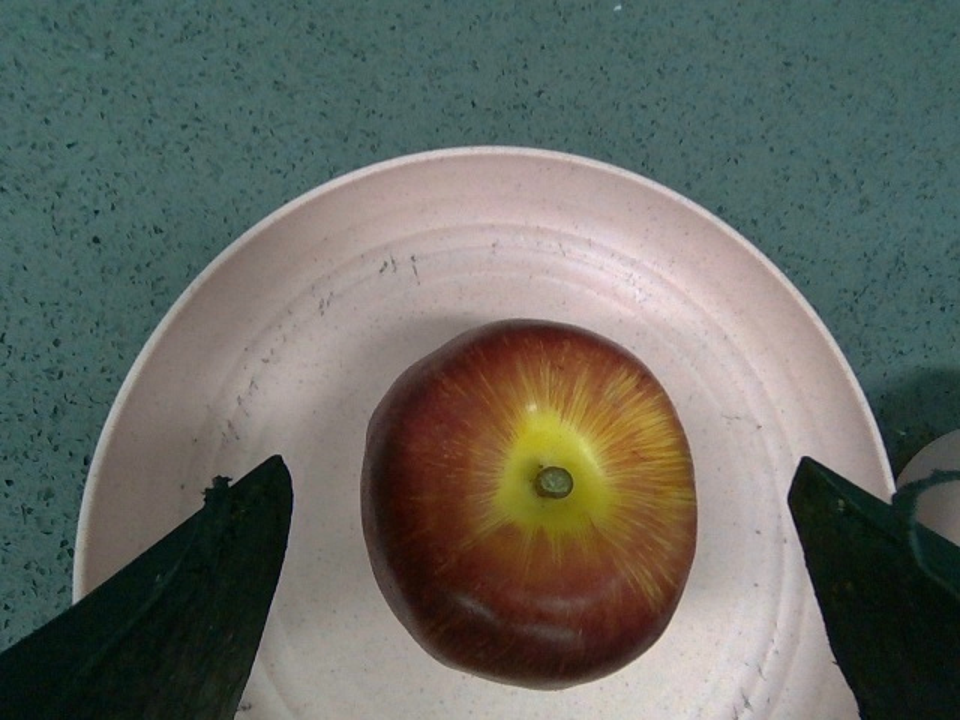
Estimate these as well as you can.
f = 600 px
Q1. Teleop check: in the wrist view, should I jog up or down to line up with the apple, and how far? (in centimeters)
A1. 1.1 down

Q2. Compute the lateral displacement of the plate @ (281, 345) from the center of the fingertips. (in centimeters)
A2. 6.8 left

Q3. How far do I need to slide sideways to line up with the apple? (in centimeters)
A3. 0.1 left

Q4. How far does the hand have to reach forward to get level with the plate @ (281, 345)? (in centimeters) Number only.
A4. 7.6

